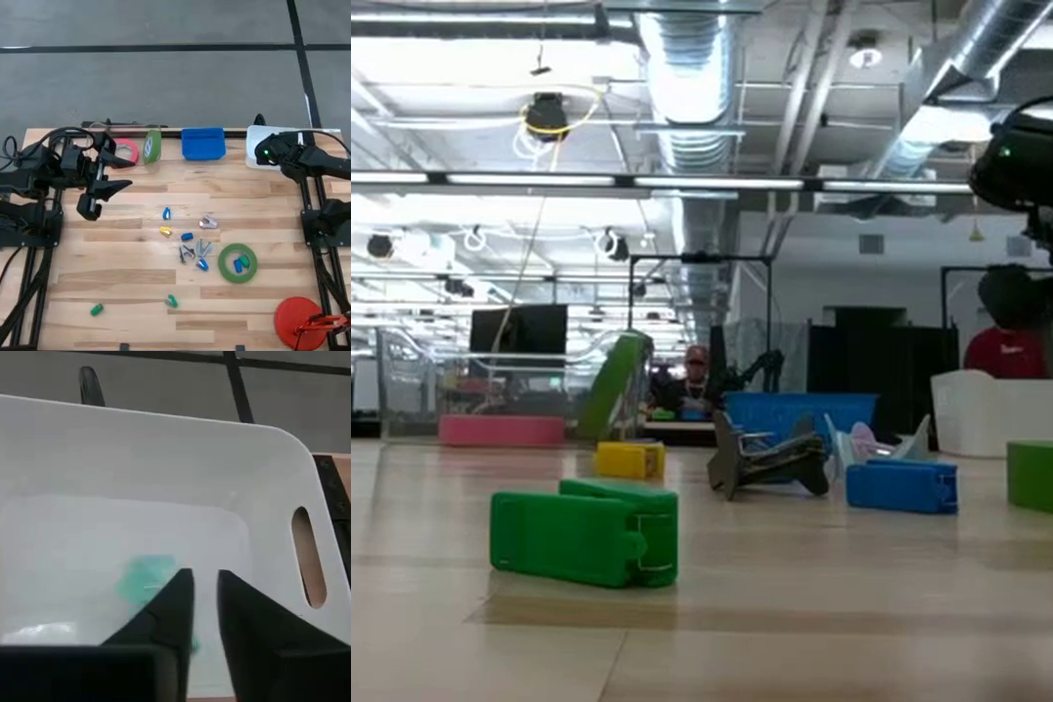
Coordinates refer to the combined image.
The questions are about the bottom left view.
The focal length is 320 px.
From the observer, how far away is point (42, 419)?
0.167 meters

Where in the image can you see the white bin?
[106,458]

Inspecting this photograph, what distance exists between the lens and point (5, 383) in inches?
54.31

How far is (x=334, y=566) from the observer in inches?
6.15

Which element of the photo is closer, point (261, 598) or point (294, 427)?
point (261, 598)

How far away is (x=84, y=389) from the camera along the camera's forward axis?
230 mm

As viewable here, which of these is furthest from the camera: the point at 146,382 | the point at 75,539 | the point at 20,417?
the point at 146,382

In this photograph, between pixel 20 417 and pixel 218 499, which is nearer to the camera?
pixel 20 417

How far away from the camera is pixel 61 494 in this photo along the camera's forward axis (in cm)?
22.0

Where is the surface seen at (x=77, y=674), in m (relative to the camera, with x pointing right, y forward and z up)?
(-0.011, 0.035, -0.016)

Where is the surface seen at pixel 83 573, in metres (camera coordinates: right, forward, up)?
(-0.059, 0.201, -0.029)

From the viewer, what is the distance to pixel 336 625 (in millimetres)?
144

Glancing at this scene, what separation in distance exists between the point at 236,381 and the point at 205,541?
1.632 m

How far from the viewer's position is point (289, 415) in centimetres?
158.5

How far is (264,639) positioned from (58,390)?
1581 millimetres

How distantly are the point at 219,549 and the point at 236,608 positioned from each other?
0.139 metres

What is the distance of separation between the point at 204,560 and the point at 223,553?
15 mm

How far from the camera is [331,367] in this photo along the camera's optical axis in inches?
73.32
